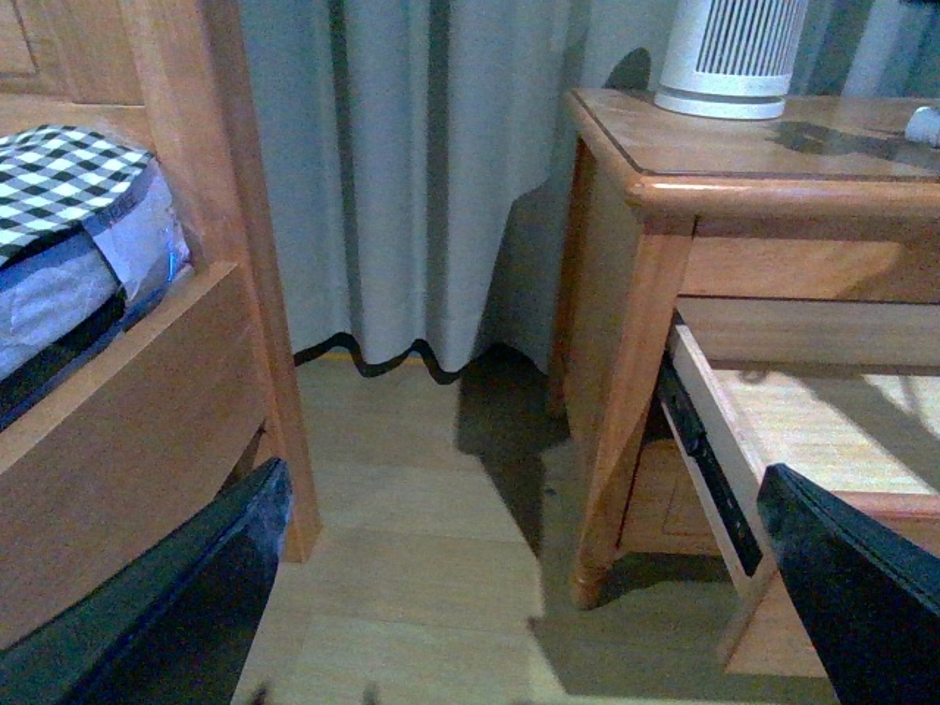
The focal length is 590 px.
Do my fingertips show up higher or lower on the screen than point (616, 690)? Higher
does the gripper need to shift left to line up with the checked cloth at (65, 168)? Yes
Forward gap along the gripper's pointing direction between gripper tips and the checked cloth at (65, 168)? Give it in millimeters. Around 319 mm
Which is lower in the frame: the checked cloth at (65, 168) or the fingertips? The fingertips
